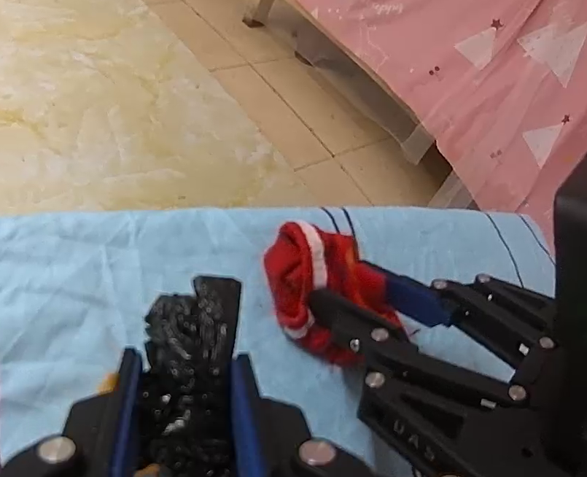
**Question:** Give me the range from the camera to the spot at 434,249.
**Answer:** About 30.4 cm.

**Question:** Please compute the straight-line distance between the spot at 383,460 and the spot at 478,448.
**Answer:** About 9.6 cm, straight-line.

**Question:** How far does the camera sit from the spot at 243,71?
**Answer:** Roughly 158.7 cm from the viewpoint.

**Question:** The spot at 201,49 from the spot at 333,338, distance?
**Answer:** Best guess: 161.2 cm.

**Question:** What's the camera depth reading for the spot at 333,338?
**Answer:** Looks like 19.7 cm.

**Question:** closer to camera: the spot at 135,197 or the spot at 201,49?
**Answer:** Should be the spot at 135,197.

**Question:** What's the z-distance of the spot at 383,460 from the camera?
**Answer:** Approximately 20.6 cm.

**Question:** What's the z-distance of the spot at 478,448 from the camera?
**Answer:** The spot at 478,448 sits about 12.2 cm away.

